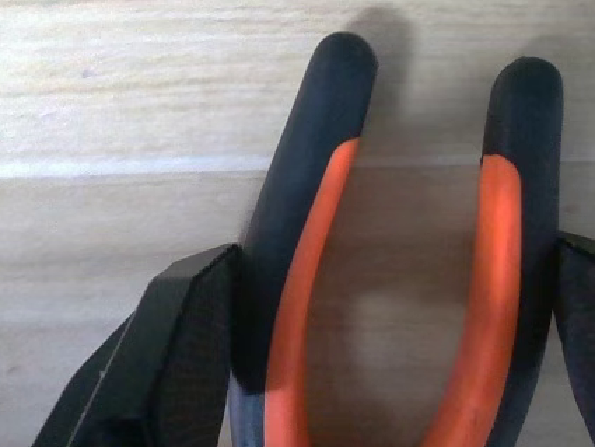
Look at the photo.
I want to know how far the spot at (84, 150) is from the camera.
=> 0.115 m from the camera.
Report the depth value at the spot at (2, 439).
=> Looks like 0.114 m.
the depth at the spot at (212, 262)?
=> Close to 0.087 m.
